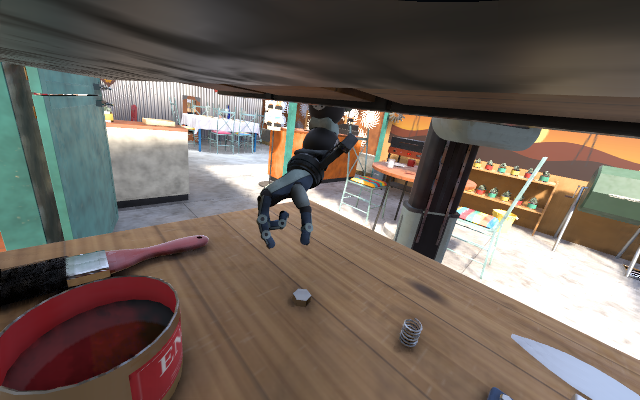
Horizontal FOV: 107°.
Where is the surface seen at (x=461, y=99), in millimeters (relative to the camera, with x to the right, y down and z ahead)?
(73, -52, 123)

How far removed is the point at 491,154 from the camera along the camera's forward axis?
12.747ft

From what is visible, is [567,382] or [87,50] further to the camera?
[567,382]

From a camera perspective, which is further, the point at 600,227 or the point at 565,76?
the point at 600,227

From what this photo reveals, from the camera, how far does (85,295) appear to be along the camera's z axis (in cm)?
20.1

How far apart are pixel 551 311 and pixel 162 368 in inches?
102.76

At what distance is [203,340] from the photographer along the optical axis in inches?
9.54

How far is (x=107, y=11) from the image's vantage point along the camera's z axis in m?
0.026

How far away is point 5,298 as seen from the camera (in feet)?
0.805

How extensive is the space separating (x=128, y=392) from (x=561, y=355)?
44.3 cm

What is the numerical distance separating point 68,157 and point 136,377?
1613mm

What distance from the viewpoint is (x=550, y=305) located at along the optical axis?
6.217ft

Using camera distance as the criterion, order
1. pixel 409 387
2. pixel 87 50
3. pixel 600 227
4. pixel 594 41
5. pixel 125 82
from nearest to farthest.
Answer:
pixel 594 41, pixel 87 50, pixel 409 387, pixel 600 227, pixel 125 82

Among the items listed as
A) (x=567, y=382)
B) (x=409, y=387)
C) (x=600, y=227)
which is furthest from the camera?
(x=600, y=227)

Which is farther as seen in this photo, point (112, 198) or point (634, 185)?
point (634, 185)

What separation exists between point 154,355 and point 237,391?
82 millimetres

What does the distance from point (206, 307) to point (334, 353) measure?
0.513 feet

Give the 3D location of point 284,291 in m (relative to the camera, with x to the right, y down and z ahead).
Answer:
(-0.048, 0.125, 0.326)

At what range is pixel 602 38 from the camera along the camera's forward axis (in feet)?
0.051

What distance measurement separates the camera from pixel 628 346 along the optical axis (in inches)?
62.63

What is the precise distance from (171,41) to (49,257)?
0.458 metres

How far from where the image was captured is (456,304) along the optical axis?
35.2cm

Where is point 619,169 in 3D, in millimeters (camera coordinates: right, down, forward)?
(3392, -345, 2702)
